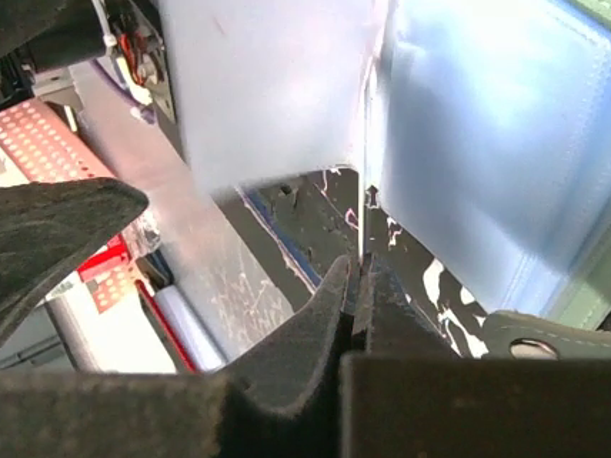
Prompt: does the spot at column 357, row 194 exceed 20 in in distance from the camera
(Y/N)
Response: N.

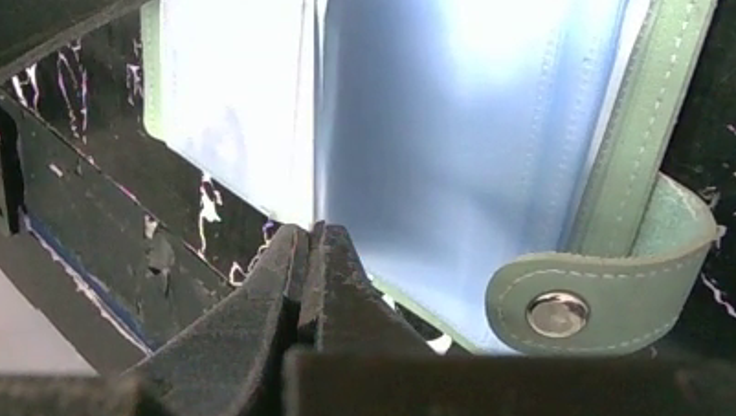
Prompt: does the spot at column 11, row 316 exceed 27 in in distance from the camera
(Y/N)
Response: N.

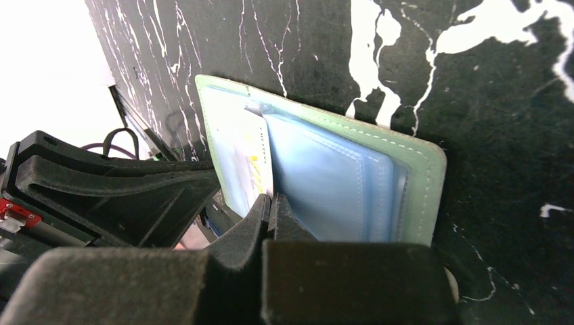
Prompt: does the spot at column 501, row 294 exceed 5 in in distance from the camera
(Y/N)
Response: N.

